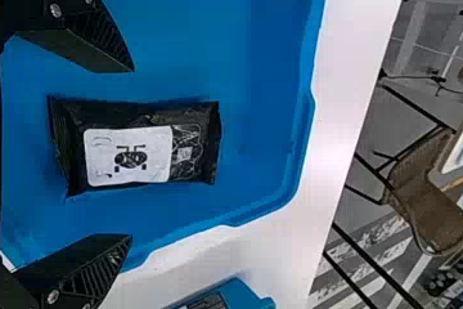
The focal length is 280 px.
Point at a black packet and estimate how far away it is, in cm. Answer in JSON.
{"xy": [130, 144], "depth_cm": 22.8}
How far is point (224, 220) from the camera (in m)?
0.273
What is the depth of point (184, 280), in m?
0.415
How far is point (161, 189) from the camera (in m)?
0.288
